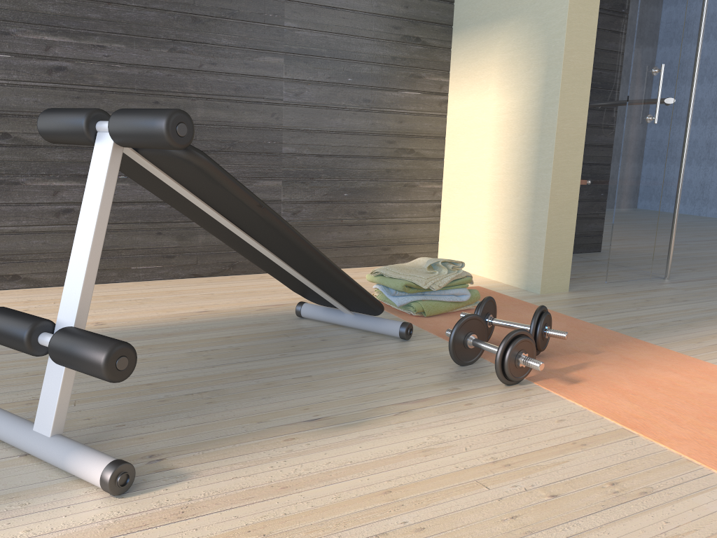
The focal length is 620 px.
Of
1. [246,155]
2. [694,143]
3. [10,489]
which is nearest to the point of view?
[10,489]

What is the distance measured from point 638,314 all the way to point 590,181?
1.52 m

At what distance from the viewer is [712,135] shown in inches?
301

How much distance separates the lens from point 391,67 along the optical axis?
3452 mm

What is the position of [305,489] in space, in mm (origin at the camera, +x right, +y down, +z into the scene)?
(-108, 448, 1265)

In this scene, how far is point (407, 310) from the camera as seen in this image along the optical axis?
2619 mm

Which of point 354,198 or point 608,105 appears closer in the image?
point 354,198

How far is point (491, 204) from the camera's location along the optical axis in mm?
3380

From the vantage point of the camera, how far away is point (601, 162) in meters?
3.99

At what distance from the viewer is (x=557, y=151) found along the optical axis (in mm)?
2976

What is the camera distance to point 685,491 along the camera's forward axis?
132 centimetres

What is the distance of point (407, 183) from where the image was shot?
3646 mm

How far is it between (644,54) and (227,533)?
10.1ft

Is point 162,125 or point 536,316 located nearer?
point 162,125

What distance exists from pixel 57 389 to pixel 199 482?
1.19 ft

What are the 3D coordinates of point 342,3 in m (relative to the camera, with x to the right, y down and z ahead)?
(-0.09, -1.39, 3.25)

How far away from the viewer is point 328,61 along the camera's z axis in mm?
3271

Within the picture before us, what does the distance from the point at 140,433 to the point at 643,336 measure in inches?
75.1

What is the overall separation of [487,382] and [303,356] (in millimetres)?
602

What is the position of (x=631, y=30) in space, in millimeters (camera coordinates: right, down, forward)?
(1643, -1437, 3742)

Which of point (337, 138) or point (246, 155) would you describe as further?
point (337, 138)

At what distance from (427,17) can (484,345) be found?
89.3 inches

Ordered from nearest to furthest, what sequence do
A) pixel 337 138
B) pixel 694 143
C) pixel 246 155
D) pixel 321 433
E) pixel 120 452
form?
pixel 120 452
pixel 321 433
pixel 246 155
pixel 337 138
pixel 694 143
